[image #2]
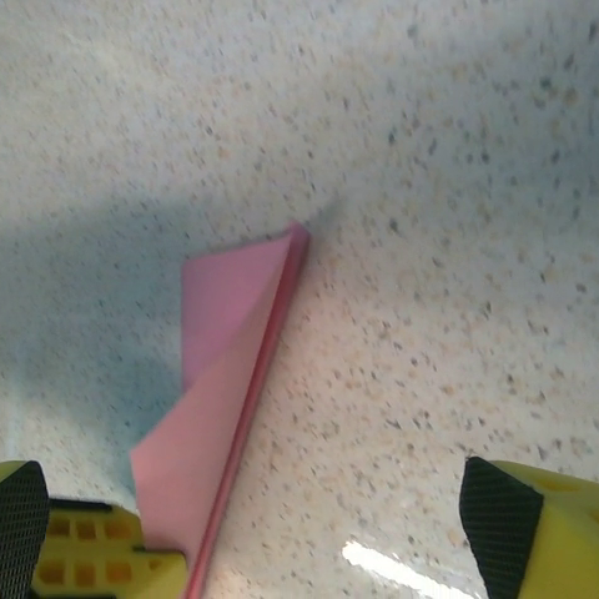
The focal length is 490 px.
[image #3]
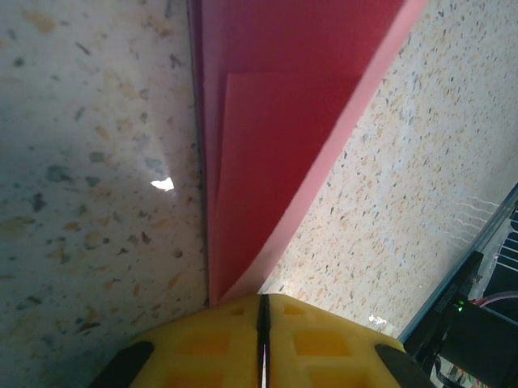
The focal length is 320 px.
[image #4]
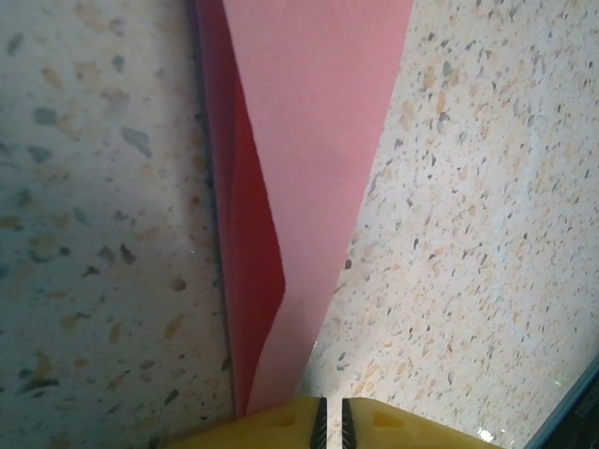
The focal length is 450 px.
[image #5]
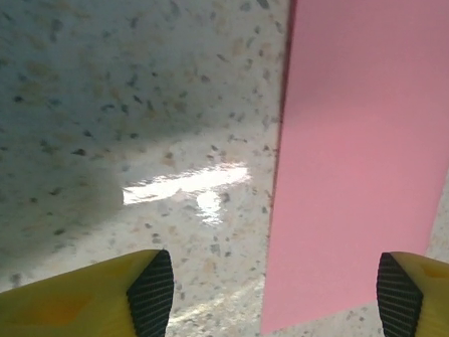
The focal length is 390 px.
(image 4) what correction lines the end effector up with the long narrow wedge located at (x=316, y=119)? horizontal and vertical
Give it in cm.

left 0; up 6

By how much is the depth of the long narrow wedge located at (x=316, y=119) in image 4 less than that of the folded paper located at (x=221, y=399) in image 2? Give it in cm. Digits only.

12

